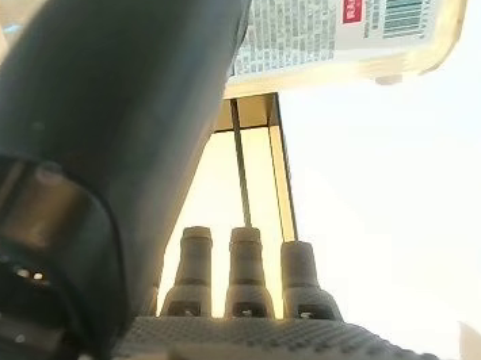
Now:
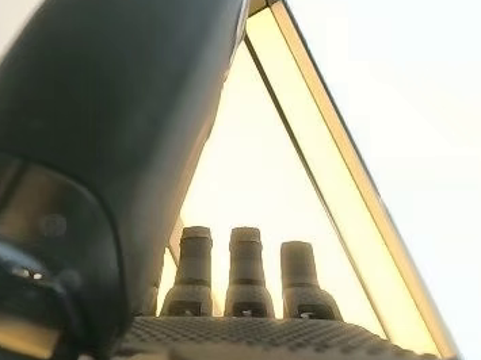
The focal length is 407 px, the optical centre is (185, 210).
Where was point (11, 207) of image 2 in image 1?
on the gripper
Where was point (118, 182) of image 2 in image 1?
on the gripper
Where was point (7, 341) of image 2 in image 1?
moved
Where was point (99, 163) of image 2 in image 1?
on the gripper
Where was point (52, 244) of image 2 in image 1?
on the gripper
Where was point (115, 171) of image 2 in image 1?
on the gripper
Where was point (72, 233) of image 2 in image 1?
on the gripper
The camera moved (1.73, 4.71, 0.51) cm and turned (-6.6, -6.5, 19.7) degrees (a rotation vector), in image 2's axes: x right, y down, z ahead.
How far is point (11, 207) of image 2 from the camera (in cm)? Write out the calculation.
Match in image 1: it moves with the camera, so can't triangulate
Depth by eye ≈ 5.0 cm
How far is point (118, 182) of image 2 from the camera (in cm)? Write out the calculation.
Match in image 1: it moves with the camera, so can't triangulate
Depth by eye ≈ 5.3 cm
